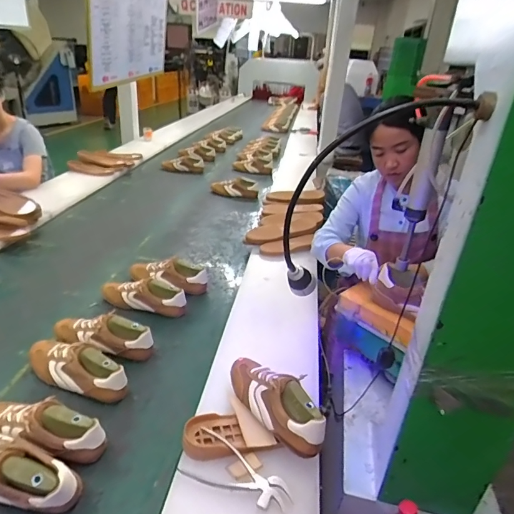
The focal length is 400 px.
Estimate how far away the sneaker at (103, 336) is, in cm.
99.6
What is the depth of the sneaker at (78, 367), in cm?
89.0
